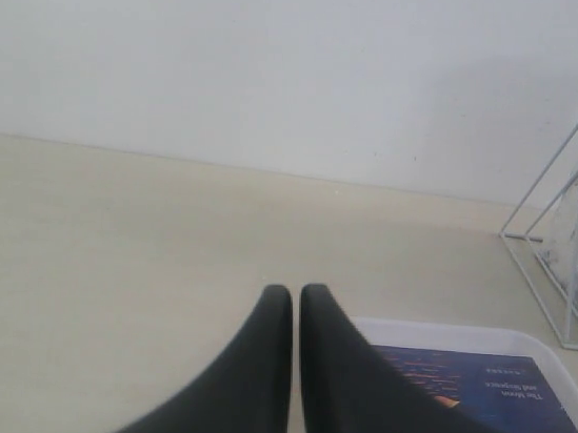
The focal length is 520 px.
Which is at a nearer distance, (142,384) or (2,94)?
(142,384)

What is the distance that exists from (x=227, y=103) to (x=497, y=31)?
0.333 metres

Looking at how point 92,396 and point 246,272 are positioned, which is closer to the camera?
point 92,396

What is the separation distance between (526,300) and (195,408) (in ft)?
1.675

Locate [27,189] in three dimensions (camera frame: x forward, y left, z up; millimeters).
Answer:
(583, 289, 30)

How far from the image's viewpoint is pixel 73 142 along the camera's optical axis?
0.712 metres

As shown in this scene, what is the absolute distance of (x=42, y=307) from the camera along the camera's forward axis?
420 mm

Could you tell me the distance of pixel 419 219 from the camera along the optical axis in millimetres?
642

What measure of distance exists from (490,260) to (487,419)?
250 millimetres

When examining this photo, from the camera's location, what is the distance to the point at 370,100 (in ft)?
2.134

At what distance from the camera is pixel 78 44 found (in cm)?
64.2

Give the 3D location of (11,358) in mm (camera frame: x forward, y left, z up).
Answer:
(371, 194, -100)

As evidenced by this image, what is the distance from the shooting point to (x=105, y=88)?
669 mm

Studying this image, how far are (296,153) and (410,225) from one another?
0.591ft

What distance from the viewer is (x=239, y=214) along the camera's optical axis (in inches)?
23.27

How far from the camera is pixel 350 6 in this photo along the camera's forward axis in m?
0.588

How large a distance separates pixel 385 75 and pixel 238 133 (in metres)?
0.204

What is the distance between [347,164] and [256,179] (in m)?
0.125

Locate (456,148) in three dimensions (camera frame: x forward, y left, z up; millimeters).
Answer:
(678, -220, 89)

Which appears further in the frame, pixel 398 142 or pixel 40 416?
pixel 398 142

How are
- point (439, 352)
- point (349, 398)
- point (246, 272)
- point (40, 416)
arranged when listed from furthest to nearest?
point (246, 272) → point (439, 352) → point (40, 416) → point (349, 398)

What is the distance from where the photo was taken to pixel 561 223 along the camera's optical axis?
0.548 meters

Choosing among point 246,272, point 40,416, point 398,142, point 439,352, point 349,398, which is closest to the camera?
point 349,398
